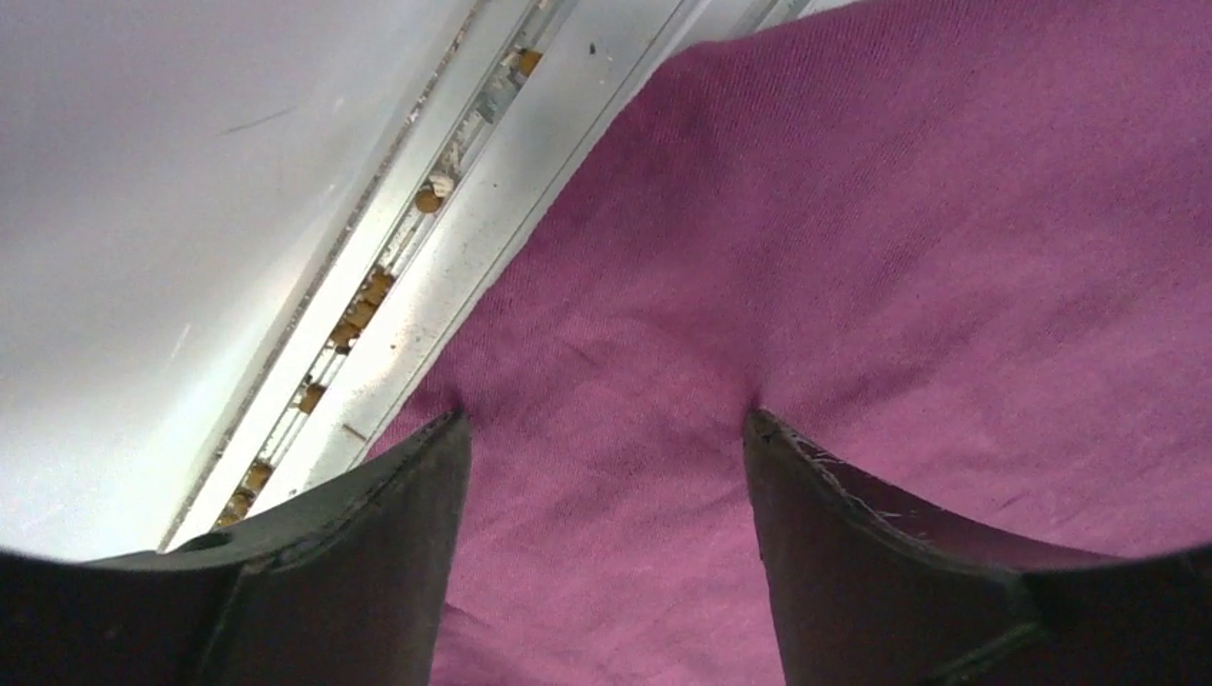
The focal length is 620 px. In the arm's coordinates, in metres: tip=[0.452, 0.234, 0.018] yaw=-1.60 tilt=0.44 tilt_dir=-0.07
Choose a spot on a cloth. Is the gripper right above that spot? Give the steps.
Cloth: at (872, 239)
Going straight down, the gripper lands at: (602, 418)
Gap right in the image: about 0.056 m
Gap up in the image: about 0.045 m
Image right, in the arm's axes = (cos(yaw), sin(yaw)) = (cos(-1.60), sin(-1.60)) = (-0.029, -1.000)
Image up, in the arm's axes = (-sin(yaw), cos(yaw)) = (1.000, -0.029)
Move = gap right * image right + gap up * image up = 0.056 * (-0.029, -1.000) + 0.045 * (1.000, -0.029) = (0.043, -0.057) m
Target = tip + move = (0.452, 0.234) + (0.043, -0.057) = (0.495, 0.177) m
Distance to move = sqrt(0.043^2 + (-0.057)^2) = 0.071 m
Lined up (within 0.02 m)? 0.071 >= 0.02, so no
